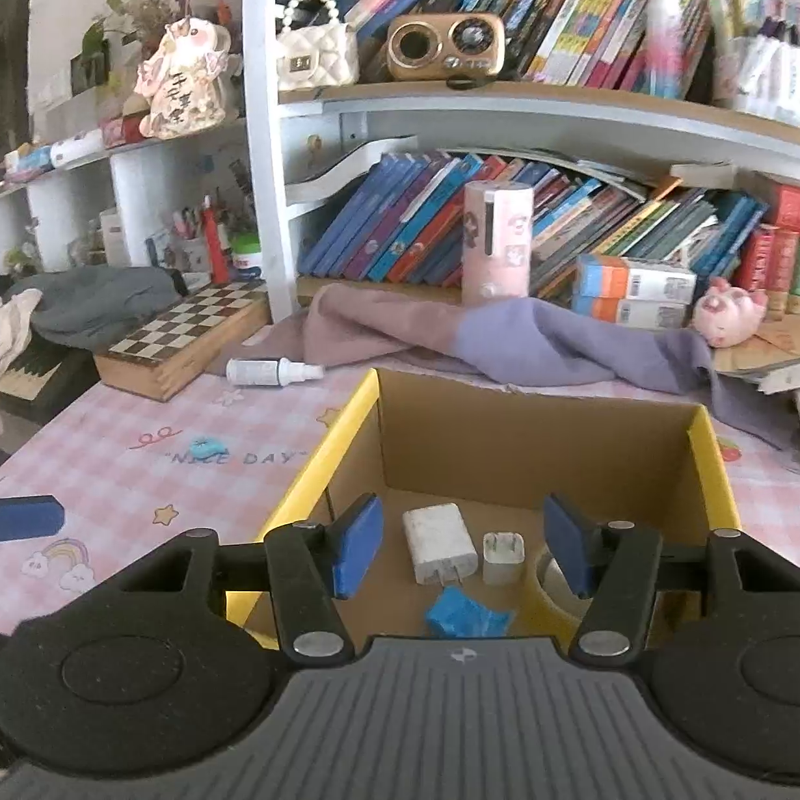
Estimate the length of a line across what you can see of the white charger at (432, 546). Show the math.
Physical size ~ 4.4 cm
Edge pixels: (409, 552), (470, 537)
Size in pixels = sqrt((470 - 409)**2 + (552 - 537)**2) = 63 px
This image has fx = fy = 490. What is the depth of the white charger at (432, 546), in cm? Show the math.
Distance = focal length * physical size / size in pixels = 490 * 4.4 / 63 = 34.2 cm
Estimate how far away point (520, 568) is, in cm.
32.1
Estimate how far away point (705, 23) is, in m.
0.422
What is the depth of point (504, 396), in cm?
34.3
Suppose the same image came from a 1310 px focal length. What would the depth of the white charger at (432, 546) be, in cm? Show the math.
Distance = focal length * physical size / size in pixels = 1310 * 4.4 / 63 = 91.5 cm
